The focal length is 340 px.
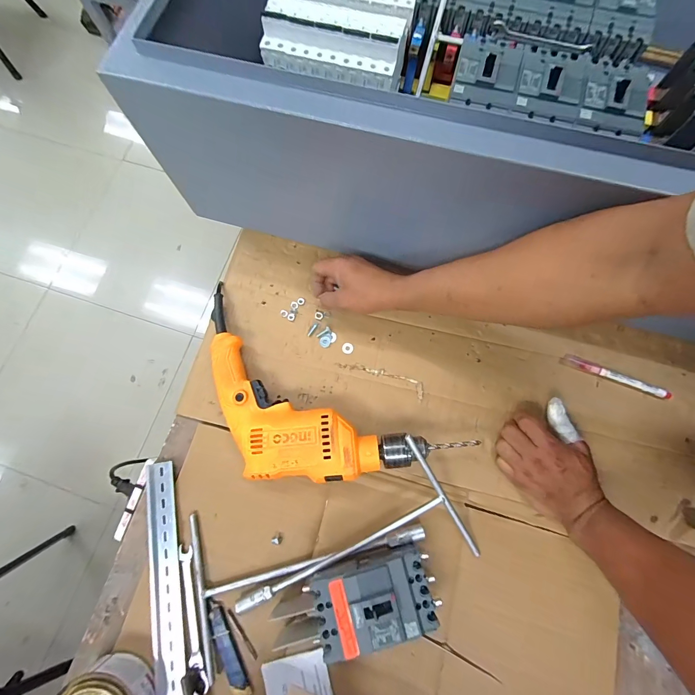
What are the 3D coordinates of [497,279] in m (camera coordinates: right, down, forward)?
(0.150, -0.068, 0.340)

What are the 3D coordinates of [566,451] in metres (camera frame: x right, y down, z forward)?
(0.260, 0.123, 0.404)

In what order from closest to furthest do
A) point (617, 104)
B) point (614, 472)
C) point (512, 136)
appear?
point (512, 136)
point (617, 104)
point (614, 472)

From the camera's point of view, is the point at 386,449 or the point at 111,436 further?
the point at 111,436

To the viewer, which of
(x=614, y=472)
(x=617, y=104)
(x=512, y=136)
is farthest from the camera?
(x=614, y=472)

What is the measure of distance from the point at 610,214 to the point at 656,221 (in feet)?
0.114

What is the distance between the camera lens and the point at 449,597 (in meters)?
0.422

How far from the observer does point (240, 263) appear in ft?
1.758

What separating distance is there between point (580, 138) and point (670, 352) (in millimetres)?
365

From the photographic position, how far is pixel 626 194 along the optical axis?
29.3cm

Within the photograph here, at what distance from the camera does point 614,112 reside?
0.389 meters

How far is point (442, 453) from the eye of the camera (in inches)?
17.96

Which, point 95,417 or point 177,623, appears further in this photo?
point 95,417

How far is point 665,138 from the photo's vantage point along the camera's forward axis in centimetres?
45.8

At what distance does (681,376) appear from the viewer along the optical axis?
1.554ft

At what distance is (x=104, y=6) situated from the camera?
144.3 cm

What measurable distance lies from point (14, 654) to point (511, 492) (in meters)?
1.359

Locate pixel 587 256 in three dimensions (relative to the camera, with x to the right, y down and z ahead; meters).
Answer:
(0.204, -0.077, 0.290)

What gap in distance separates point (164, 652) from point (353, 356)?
432mm

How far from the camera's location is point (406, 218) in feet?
1.423

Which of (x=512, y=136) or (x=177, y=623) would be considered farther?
(x=177, y=623)

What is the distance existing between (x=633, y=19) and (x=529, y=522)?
0.651 meters

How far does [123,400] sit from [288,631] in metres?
1.052
